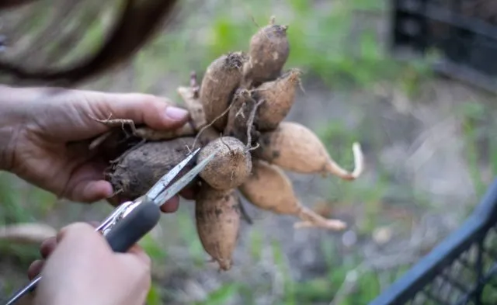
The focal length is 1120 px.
[request] How far does the metal blade located at 183,181 lie from the point of view of this shot? Answer in centimetres.
[reply] 66.0cm
[request] Of the two, the gray shear handle and the elongated tuber located at 303,151, which is closest to the camera?
[reply] the gray shear handle
[request] Let me know the depth of the spot at 31,143. Answer in centimetres.
[reply] 79.8cm
[request] From the camera, how far is the spot at 35,111? Answer in centimetres.
[reply] 78.1cm
[request] What's the z-distance of the spot at 239,155 from the camera? Answer in centimetres.
[reply] 67.2cm
[request] Any idea how far the spot at 35,111 is from the elongated tuber located at 303,151? Answer in centimetres.
[reply] 19.2cm
